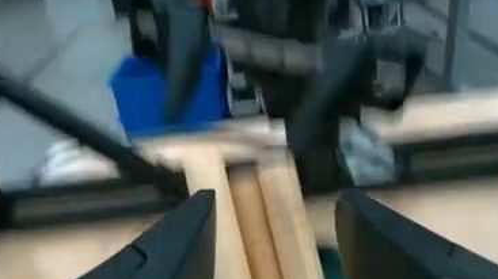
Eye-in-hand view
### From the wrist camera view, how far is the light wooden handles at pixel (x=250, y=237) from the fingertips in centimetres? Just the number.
8.1

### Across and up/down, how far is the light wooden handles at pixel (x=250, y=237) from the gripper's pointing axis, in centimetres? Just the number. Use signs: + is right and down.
-0.3, 5.2

